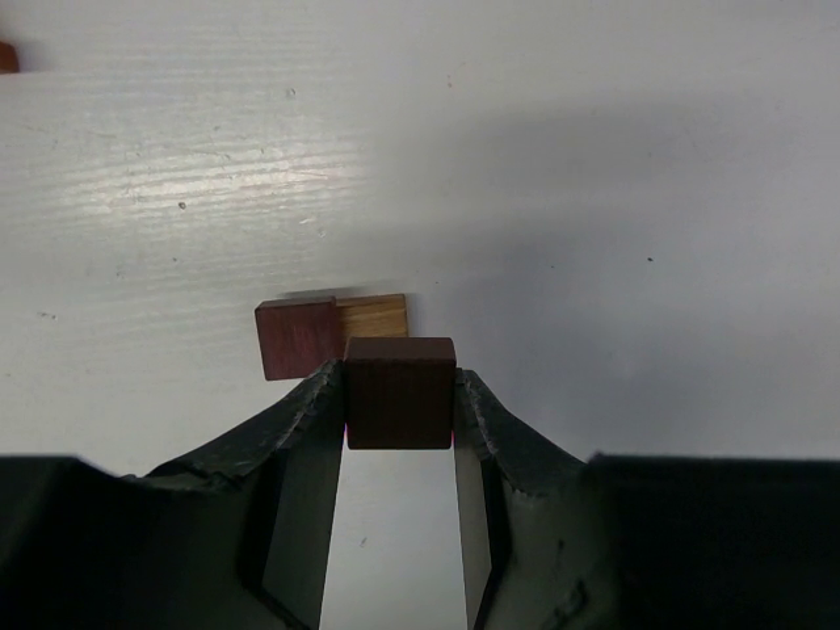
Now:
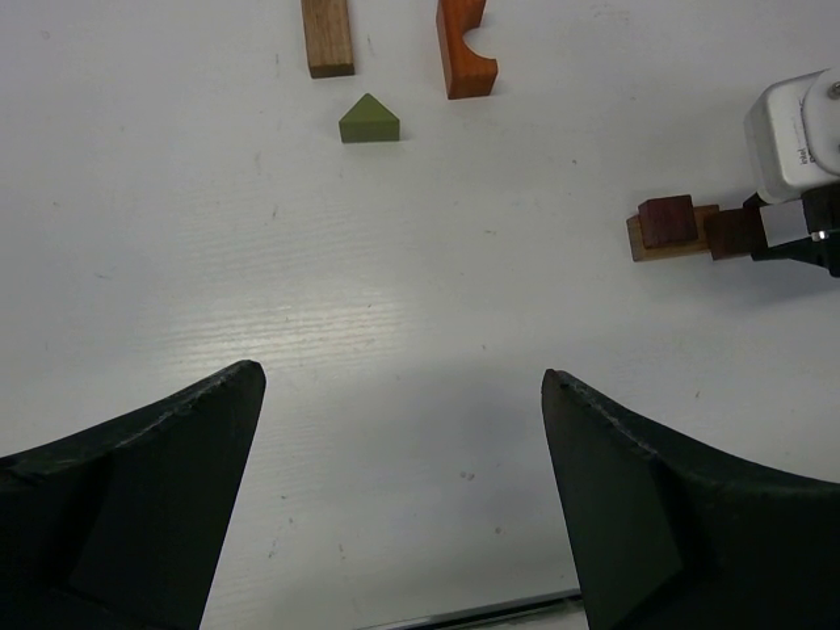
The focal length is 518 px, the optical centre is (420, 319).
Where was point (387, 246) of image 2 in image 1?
out of view
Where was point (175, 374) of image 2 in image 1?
out of view
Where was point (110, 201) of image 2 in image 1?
out of view
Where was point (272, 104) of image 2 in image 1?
out of view
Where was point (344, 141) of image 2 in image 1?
out of view
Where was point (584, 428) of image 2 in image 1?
on the gripper
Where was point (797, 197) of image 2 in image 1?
moved
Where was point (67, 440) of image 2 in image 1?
on the gripper
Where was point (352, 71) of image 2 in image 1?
out of view
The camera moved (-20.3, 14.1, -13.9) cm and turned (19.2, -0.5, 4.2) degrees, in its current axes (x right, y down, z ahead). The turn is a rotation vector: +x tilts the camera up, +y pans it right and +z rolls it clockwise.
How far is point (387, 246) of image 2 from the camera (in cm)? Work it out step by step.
Same point in image 1: out of view, so can't triangulate
Depth by eye ≈ 34.1 cm
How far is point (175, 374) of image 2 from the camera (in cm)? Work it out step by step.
Same point in image 1: out of view, so can't triangulate
Depth by eye ≈ 32.7 cm
